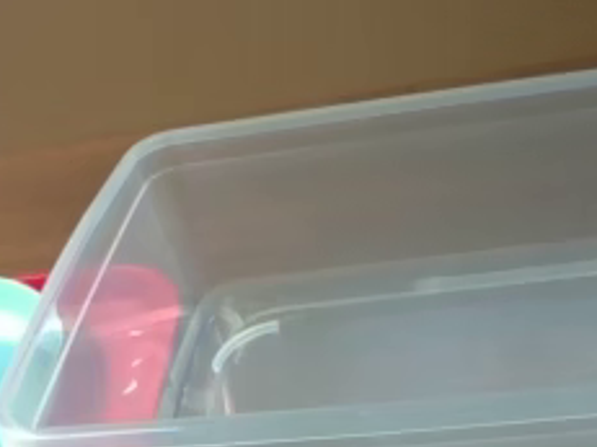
(1) Is the separation between point x=202, y=117 and the camera under 100 centimetres? True or false?
Solution: true
(2) Measure how far point x=401, y=378 and point x=541, y=45 are from each other. Answer in cm.
Solution: approximately 32.9 centimetres
(3) Guess how far point x=536, y=184 is from the lens. Answer in cm.
Solution: approximately 36.7 centimetres
(4) Along the viewing direction, how far away is point x=401, y=378? Answer in cm.
Solution: approximately 36.2 centimetres
(5) Is point x=71, y=179 less than 30 centimetres out from the lens? True or false?
Solution: false
(6) Find the depth of point x=236, y=443. Answer in cm.
Solution: approximately 22.3 centimetres
(7) Along the viewing direction, how far away is point x=223, y=21? Answer in cm.
Solution: approximately 58.8 centimetres
